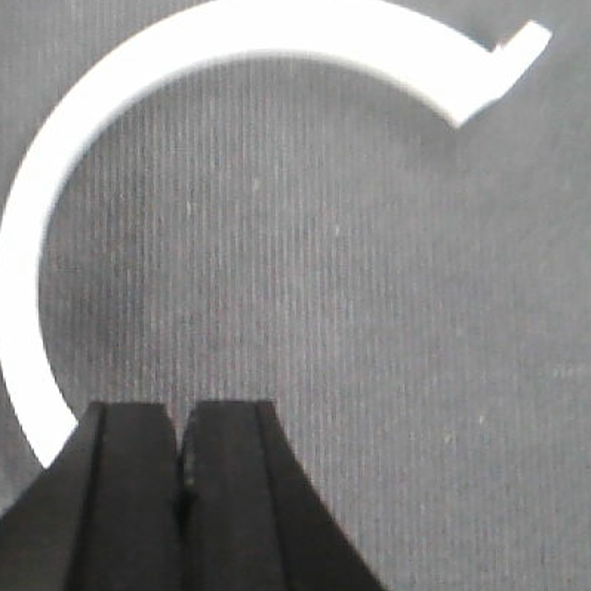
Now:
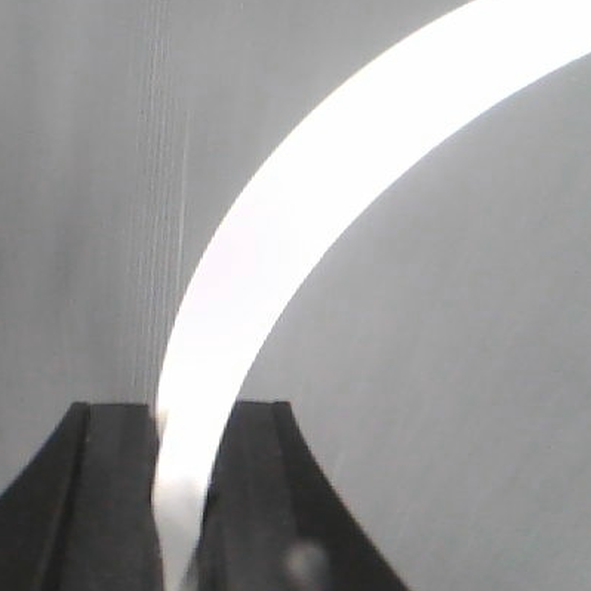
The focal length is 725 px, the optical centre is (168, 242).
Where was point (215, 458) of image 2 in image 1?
moved
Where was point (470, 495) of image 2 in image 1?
[408, 186]
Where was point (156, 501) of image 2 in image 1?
moved
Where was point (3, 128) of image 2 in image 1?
out of view
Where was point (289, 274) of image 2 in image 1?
moved
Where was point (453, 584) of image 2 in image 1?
[385, 286]
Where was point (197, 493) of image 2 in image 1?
moved
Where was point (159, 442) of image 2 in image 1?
moved
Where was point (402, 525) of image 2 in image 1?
[326, 223]
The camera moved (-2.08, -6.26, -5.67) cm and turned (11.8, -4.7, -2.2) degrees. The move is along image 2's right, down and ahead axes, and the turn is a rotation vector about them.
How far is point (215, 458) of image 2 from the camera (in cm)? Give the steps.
Match in image 1: it moved, so can't triangulate
Depth by eye ≈ 9.5 cm
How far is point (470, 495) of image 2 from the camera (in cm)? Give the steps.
Match in image 1: (408, 186)
Lens distortion: small
Without the rotation = (408, 186) rotated by (-11.8, 4.7, 2.2) degrees = (477, 347)
Disparity in y = 347 − 495 = -148 px
Pixels from centre = 347 − 242 = 105 px
Depth = (focal length × move down − pixels from centre × move ahead) ÷ disparity = (725 × (-6.26) − 105 × (-5.67)) ÷ (-148) = (-4538.5 − (-595.35)) ÷ (-148) = -3943.15 ÷ (-148) = 26.6 cm
